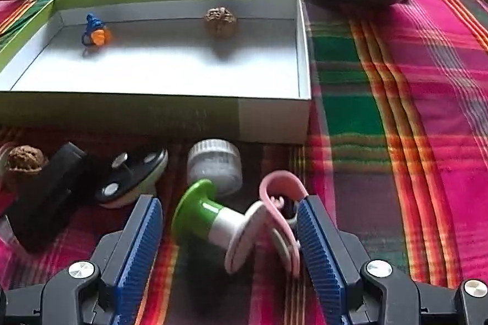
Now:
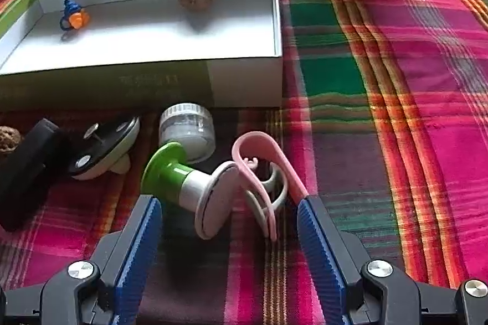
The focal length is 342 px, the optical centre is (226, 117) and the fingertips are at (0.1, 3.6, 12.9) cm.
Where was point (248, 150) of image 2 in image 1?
[274, 189]
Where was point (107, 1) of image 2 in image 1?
[129, 20]
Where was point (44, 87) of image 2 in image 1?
[66, 108]
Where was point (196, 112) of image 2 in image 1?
[226, 149]
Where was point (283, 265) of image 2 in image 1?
[303, 299]
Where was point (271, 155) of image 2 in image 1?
[296, 194]
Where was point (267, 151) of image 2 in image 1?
[292, 191]
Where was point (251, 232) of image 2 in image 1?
[272, 265]
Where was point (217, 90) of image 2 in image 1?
[245, 126]
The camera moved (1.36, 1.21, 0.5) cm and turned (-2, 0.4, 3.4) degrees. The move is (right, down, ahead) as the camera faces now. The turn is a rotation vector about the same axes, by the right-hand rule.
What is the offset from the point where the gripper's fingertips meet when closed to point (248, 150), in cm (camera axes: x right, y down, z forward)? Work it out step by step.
Match in image 1: (274, 189)
Lens distortion: small
Without the rotation = (274, 189) rotated by (2, -0.4, -3.4) degrees = (275, 174)
Parallax in x = 275 - 248 = 27 px
Pixels from centre = 275 - 226 = 49 px
Depth = (focal length * move right - pixels from centre * move ahead) / parallax = (342 * 1.36 - 49 * 0.5) / 27 = (465.12 - 24.5) / 27 = 440.62 / 27 = 16.3 cm
Right of the camera = (x - centre x) * depth / focal length = (248 - 226) * 16.3 / 342 = 1.0 cm
Down from the camera = (y - centre y) * depth / focal length = (150 - 117) * 16.3 / 342 = 1.6 cm
Offset = (right, down, depth) - fingertips = (1.0, 1.6, 16.3) - (0.1, 3.6, 12.9) = (0.9, -2.0, 3.4) cm
Between the fingers? no
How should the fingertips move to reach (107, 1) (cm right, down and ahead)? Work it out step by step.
Match in image 1: (129, 20)
Lens distortion: too large to triangulate
Depth ≈ 30.1 cm
Right of the camera ≈ -11.4 cm
Down from the camera ≈ -11.1 cm
Offset = (right, down, depth) - fingertips = (-11.4, -11.1, 30.1) - (0.1, 3.6, 12.9) = (-11.5, -14.7, 17.2) cm
Between the fingers? no
